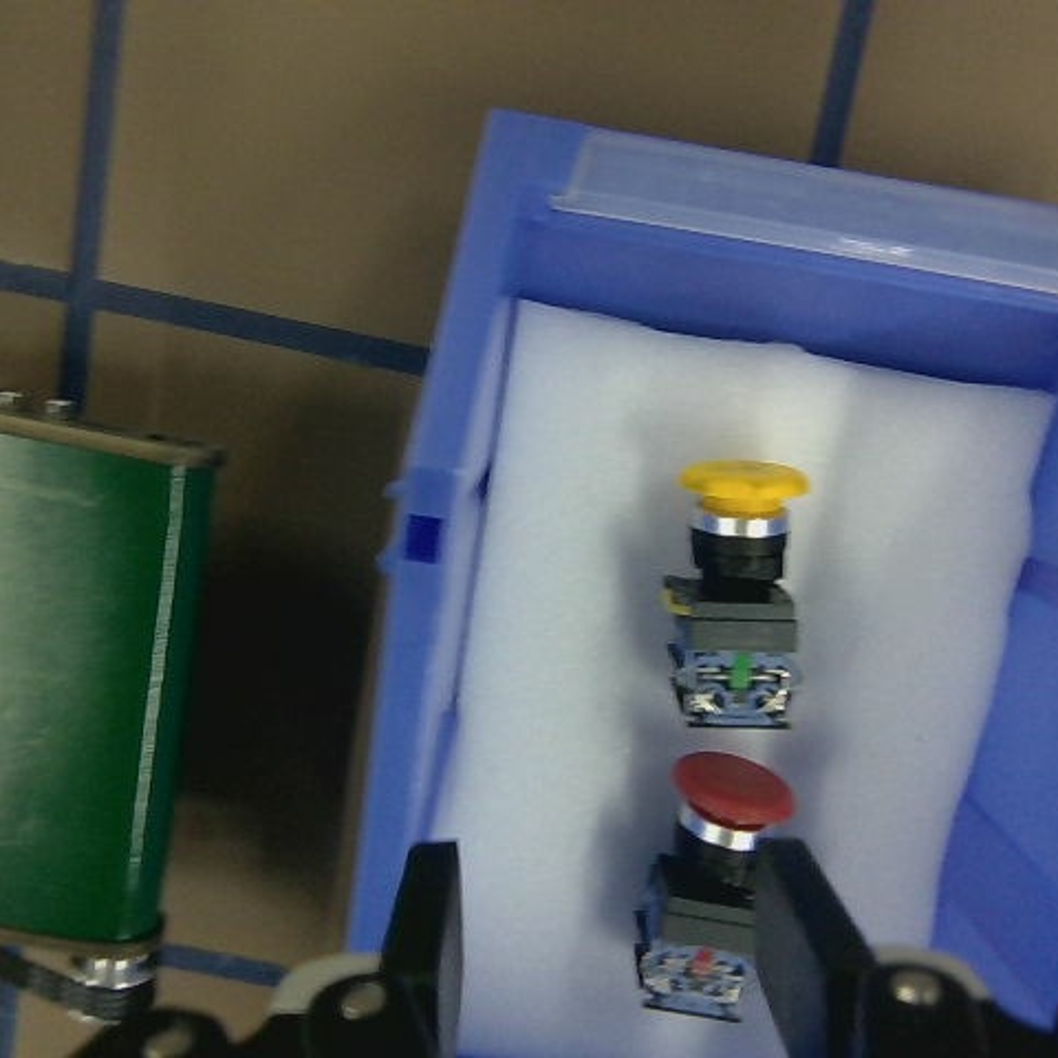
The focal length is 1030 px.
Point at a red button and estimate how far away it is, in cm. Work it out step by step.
Location: (730, 792)
Opposite edges: (675, 769), (790, 815)
Span in pixels = sqrt((790 - 675)^2 + (815 - 769)^2) = 124 px
Real span: about 3.7 cm
Distance = focal length * real span / span in pixels = 1030 * 3.7 / 124 = 30.7 cm
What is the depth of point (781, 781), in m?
0.33
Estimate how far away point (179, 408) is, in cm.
35.5
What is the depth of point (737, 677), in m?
0.31
